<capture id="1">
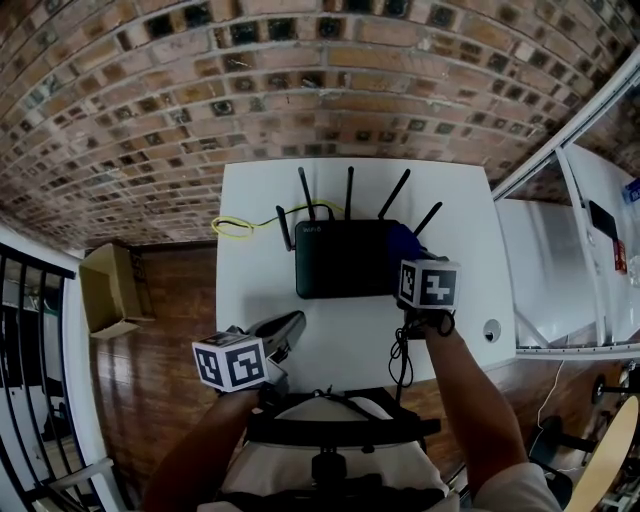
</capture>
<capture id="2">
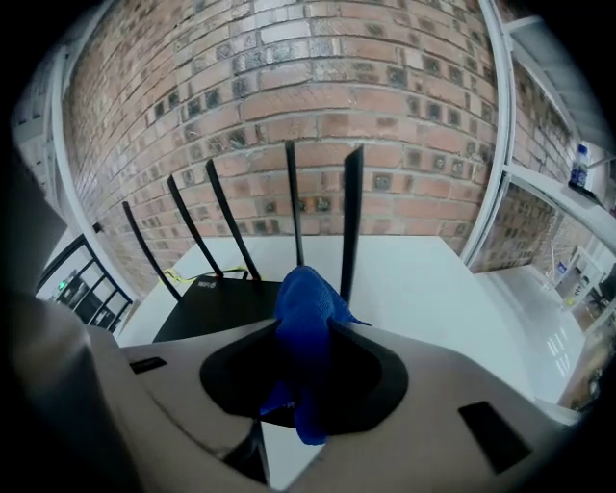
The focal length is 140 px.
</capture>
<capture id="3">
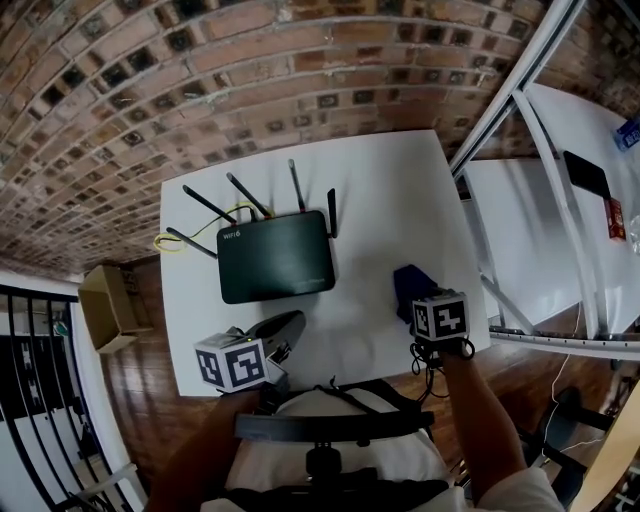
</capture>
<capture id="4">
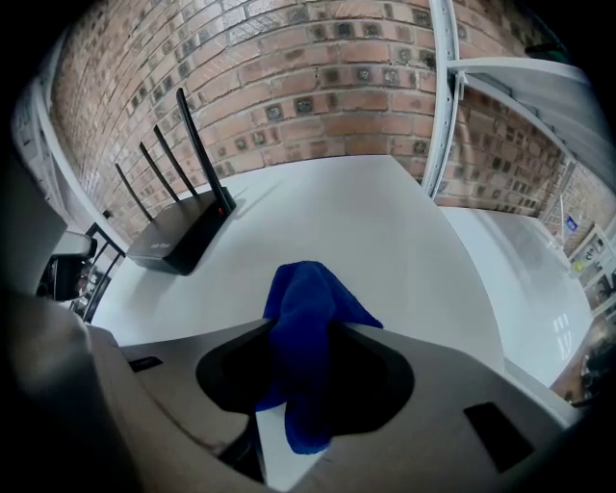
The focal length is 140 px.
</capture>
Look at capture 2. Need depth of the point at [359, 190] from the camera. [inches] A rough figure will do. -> 4 inches
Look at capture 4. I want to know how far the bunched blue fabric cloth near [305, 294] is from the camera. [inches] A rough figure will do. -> 4 inches
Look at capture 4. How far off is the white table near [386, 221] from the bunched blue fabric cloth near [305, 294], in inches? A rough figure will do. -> 6 inches
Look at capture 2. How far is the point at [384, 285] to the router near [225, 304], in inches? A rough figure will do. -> 11 inches
